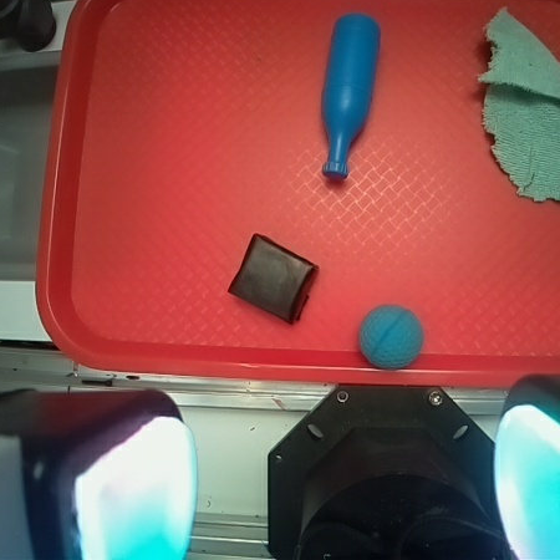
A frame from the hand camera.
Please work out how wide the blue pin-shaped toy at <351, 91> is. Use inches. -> 1.3 inches
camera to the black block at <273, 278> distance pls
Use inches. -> 10.2 inches
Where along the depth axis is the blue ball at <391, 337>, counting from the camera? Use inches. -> 10.0 inches
